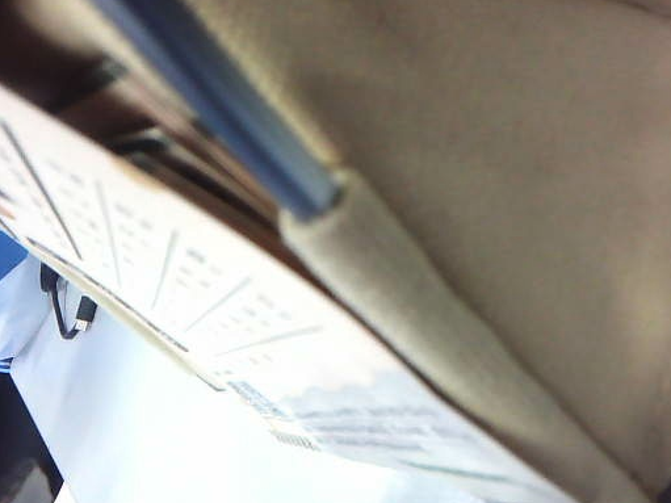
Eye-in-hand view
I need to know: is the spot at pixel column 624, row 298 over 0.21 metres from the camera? No.
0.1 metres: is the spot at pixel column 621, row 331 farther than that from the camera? No.
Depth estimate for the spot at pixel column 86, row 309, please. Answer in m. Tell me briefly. Depth: 0.408 metres.
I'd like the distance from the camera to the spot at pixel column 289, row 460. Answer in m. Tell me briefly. About 0.218 metres from the camera.
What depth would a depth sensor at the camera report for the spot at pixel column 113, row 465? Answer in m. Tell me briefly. It's 0.327 metres away.
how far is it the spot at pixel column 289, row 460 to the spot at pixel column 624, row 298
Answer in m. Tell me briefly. ~0.160 metres
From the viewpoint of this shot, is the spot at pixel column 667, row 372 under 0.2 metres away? Yes.
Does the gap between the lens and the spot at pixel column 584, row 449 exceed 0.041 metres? Yes.
